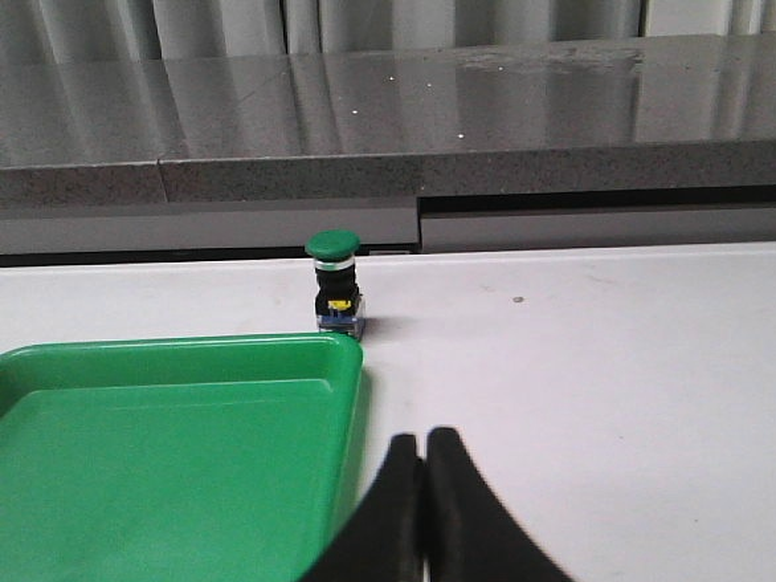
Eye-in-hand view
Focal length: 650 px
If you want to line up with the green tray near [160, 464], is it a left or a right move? left
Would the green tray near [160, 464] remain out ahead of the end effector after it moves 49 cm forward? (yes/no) no
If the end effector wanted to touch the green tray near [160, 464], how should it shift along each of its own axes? 15.3 cm left, 14.8 cm down, 22.1 cm forward
